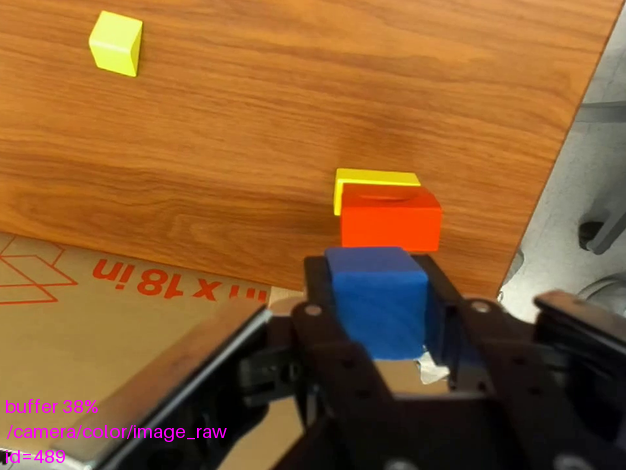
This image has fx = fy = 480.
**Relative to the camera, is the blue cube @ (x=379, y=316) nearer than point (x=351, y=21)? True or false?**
True

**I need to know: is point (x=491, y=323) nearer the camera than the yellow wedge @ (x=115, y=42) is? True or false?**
True

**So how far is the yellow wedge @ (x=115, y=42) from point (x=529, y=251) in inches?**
Roughly 45.6 inches

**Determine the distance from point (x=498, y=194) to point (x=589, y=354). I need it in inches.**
Roughly 11.3 inches

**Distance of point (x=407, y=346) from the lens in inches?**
Roughly 6.2 inches

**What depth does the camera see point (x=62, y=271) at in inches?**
Roughly 16.5 inches

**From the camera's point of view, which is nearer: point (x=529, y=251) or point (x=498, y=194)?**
Point (x=498, y=194)

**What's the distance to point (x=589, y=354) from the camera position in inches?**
Roughly 4.7 inches

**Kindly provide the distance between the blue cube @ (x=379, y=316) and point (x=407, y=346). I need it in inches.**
Roughly 0.6 inches

